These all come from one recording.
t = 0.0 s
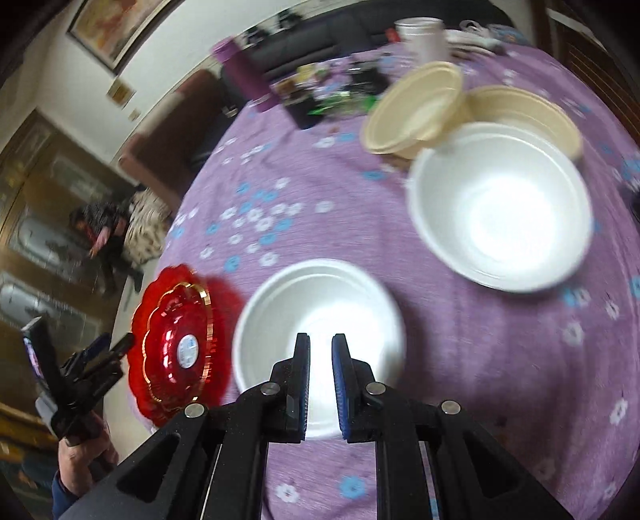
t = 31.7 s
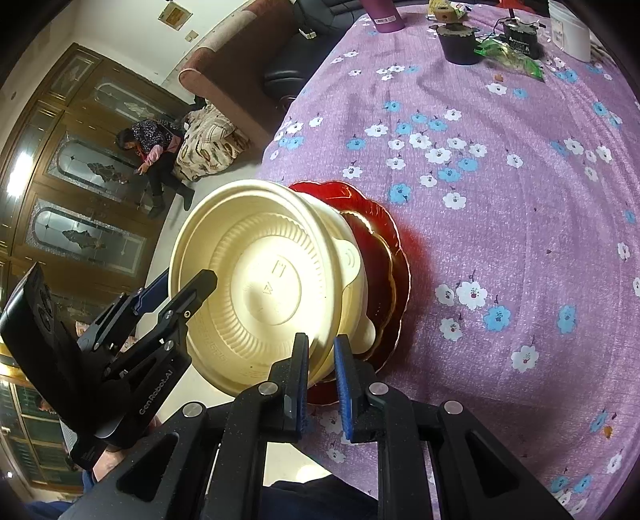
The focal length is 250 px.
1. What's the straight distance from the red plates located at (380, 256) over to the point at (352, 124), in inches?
7.6 in
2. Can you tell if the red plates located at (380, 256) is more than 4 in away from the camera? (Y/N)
Y
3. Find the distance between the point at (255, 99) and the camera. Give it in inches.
42.1 in
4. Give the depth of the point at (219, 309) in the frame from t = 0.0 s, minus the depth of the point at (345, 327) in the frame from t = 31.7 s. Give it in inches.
5.6 in
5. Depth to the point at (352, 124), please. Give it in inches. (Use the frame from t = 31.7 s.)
10.6 in
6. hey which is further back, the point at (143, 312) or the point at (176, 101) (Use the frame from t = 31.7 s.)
the point at (176, 101)
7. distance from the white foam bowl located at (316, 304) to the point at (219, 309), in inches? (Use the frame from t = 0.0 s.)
5.1 in
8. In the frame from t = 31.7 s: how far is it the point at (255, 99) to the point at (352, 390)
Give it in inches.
57.3 in
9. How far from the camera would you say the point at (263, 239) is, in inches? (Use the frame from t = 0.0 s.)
11.4 in
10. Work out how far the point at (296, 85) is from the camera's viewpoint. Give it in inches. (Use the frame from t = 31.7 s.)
38.3 in
